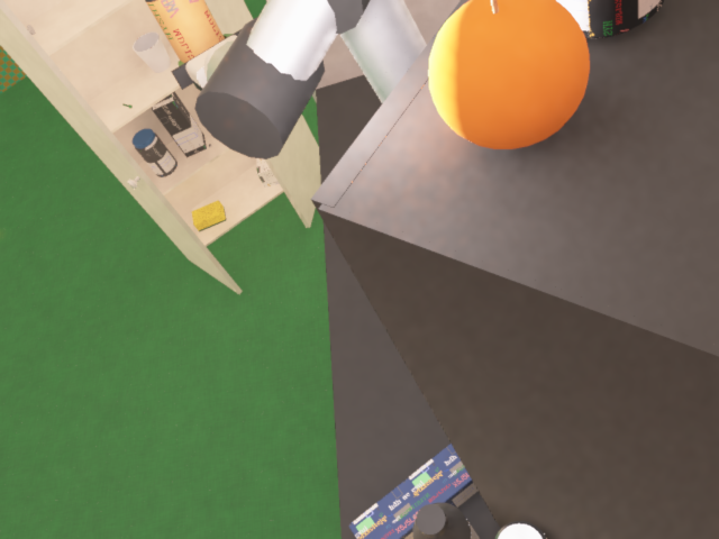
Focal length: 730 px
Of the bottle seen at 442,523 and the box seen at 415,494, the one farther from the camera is the box.
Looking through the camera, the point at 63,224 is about 269.7cm away.
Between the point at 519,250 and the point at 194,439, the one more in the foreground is the point at 519,250.
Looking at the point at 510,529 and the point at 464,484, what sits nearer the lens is the point at 510,529.
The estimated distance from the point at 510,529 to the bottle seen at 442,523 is 6.6cm.
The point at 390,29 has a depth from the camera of 72.1cm.
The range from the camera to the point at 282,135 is 70.2cm.
